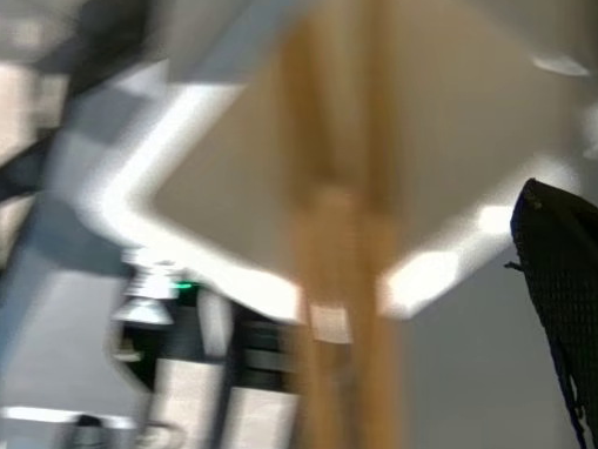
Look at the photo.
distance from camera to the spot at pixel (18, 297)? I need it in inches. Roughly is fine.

roughly 27 in

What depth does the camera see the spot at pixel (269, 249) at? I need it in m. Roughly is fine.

roughly 0.18 m

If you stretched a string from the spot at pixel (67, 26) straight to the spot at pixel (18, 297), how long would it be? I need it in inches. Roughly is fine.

roughly 11 in

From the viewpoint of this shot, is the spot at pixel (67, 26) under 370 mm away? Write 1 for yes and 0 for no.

0

